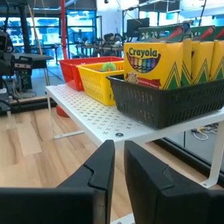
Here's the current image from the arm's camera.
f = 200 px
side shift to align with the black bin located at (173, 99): 6.7cm right
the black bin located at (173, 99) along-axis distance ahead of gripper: 11.7cm
